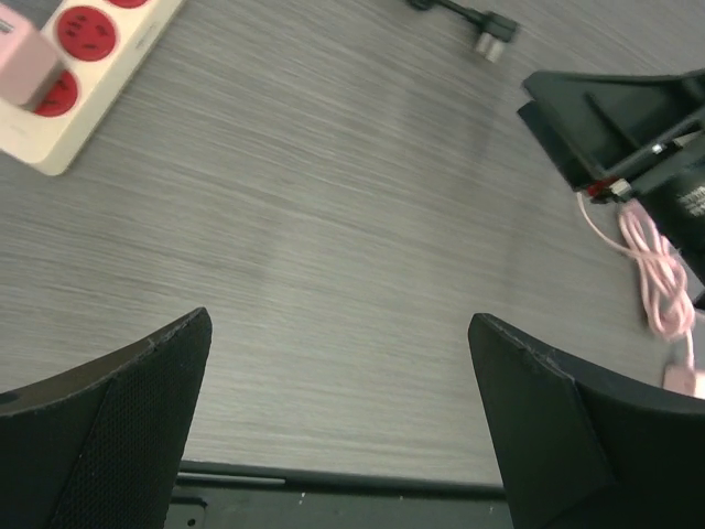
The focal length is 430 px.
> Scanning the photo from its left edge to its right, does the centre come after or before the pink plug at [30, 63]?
after
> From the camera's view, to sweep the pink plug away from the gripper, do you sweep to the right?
no
